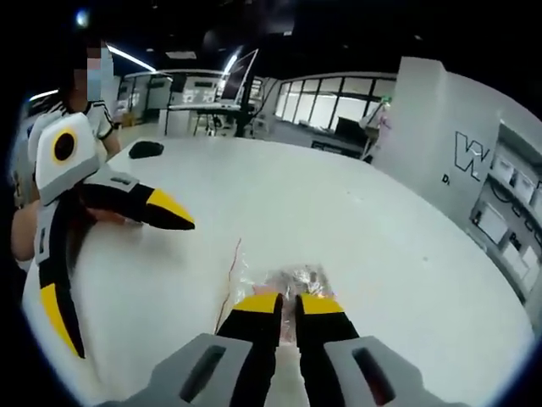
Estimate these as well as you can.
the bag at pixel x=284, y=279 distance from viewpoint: 15.9 cm
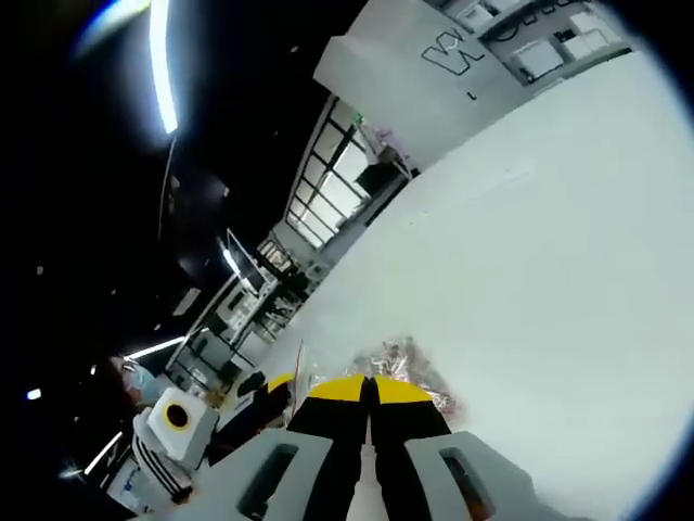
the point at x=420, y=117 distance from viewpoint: 241.4 cm
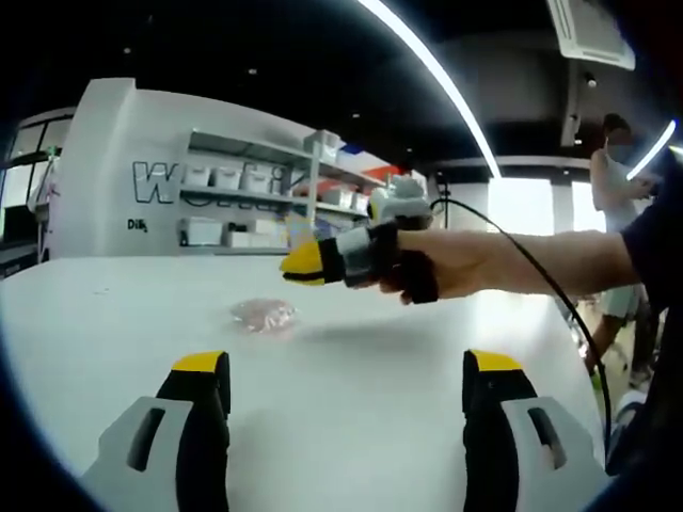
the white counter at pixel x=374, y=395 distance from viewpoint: 14.9 cm
